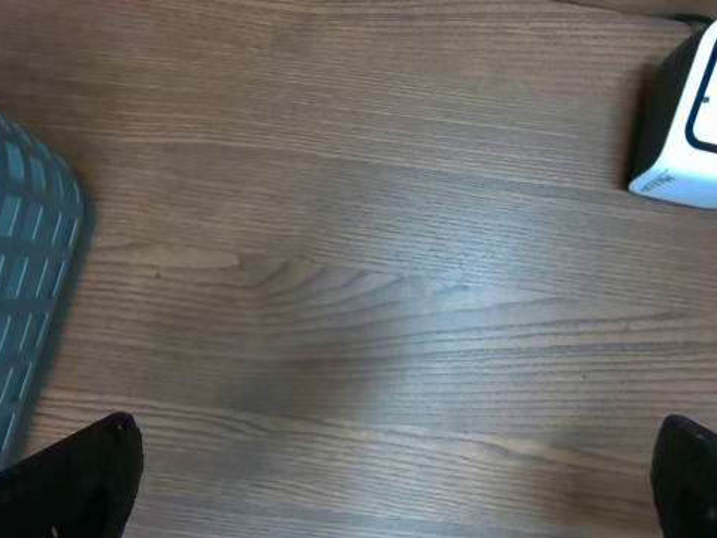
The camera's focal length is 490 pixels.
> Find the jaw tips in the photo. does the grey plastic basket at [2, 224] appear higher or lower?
higher
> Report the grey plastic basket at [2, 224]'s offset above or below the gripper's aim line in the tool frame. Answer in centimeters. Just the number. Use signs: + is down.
2.4
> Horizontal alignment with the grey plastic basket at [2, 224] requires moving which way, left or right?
left
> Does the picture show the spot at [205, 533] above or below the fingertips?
below
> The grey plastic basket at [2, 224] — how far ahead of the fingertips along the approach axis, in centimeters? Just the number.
18.4
